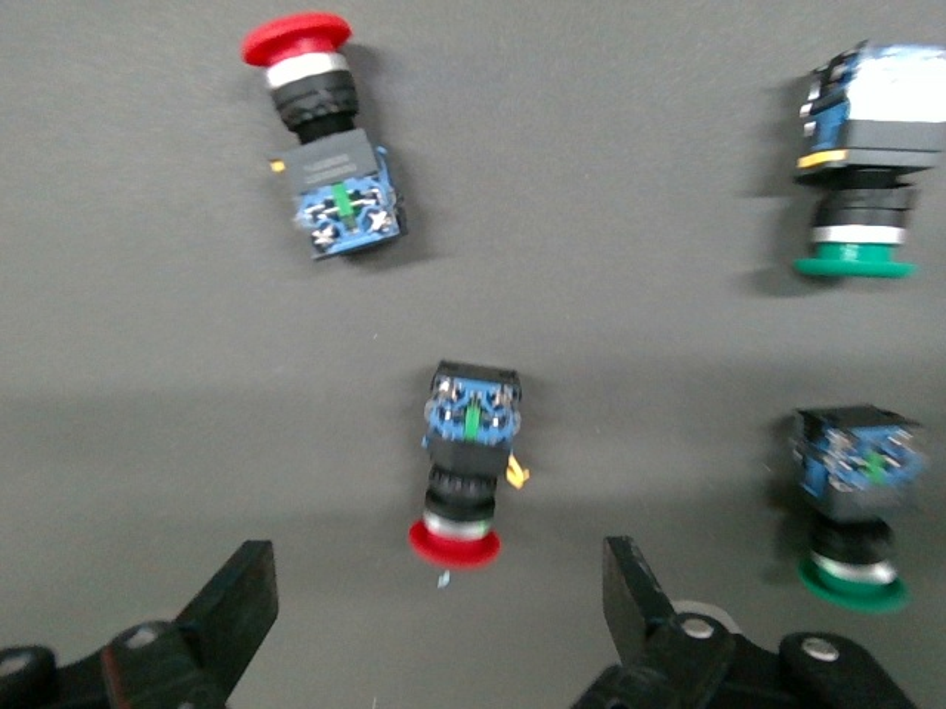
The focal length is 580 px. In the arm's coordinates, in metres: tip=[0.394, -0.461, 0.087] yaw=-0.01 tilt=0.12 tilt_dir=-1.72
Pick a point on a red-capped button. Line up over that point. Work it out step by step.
Red-capped button: pixel (466, 471)
Going straight down, the gripper lands at: (453, 490)
Offset right in the image ≈ 0.005 m
Offset up in the image ≈ 0.008 m
Image right, in the arm's axes = (cos(yaw), sin(yaw)) = (cos(-0.01), sin(-0.01)) = (1.000, -0.010)
Image up, in the arm's axes = (-sin(yaw), cos(yaw)) = (0.010, 1.000)
Move = offset right · image right + offset up · image up = 0.005 · (1.000, -0.010) + 0.008 · (0.010, 1.000) = (0.005, 0.008) m
Goal = tip + move = (0.394, -0.461) + (0.005, 0.008) = (0.399, -0.453) m
Distance to move = √(0.005² + 0.008²) = 0.009 m
Lined up before the move (within 0.02 m)? 0.009 < 0.02, so yes
